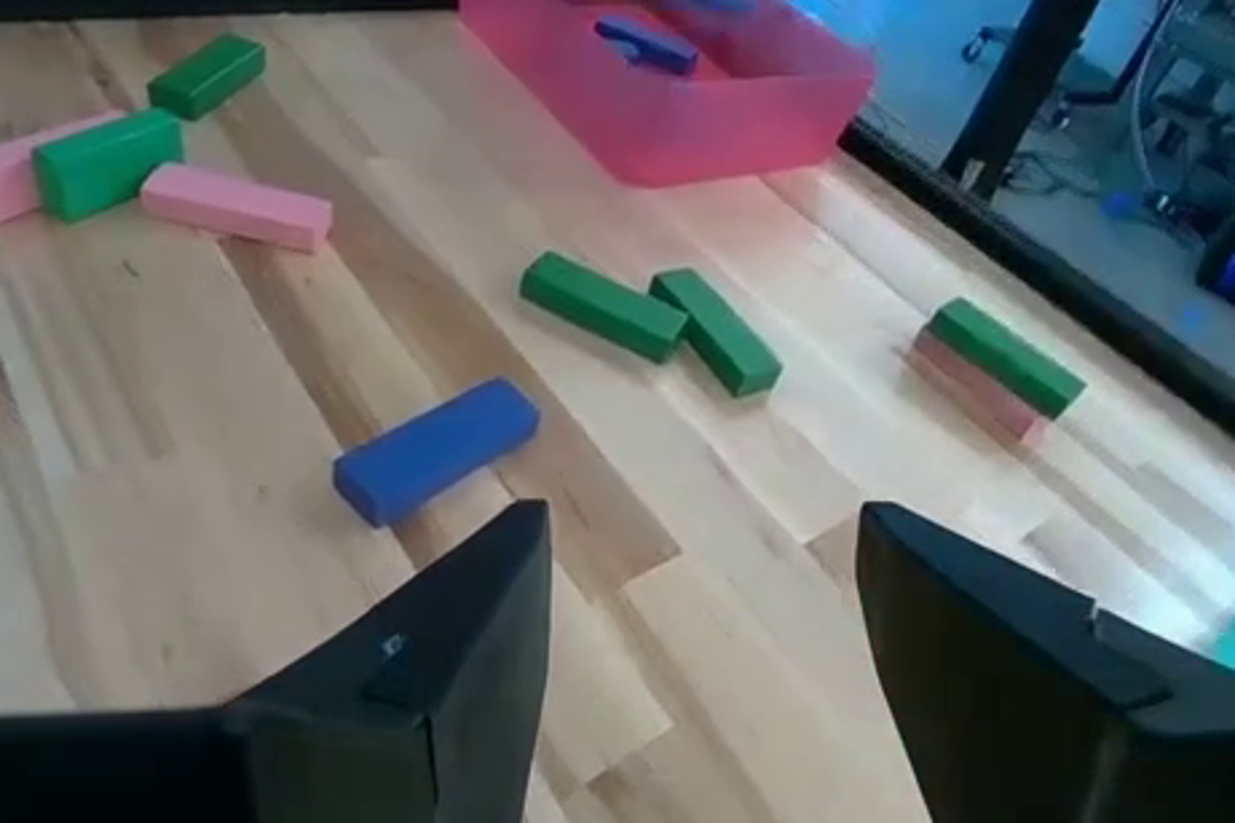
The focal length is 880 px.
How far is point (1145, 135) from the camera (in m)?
2.965
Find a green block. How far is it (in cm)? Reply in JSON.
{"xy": [612, 309], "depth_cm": 38.5}
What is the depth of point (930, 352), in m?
0.439
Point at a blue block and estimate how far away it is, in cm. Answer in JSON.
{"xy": [451, 440], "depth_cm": 30.9}
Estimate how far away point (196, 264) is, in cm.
36.3
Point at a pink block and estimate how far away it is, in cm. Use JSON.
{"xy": [194, 197], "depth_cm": 37.4}
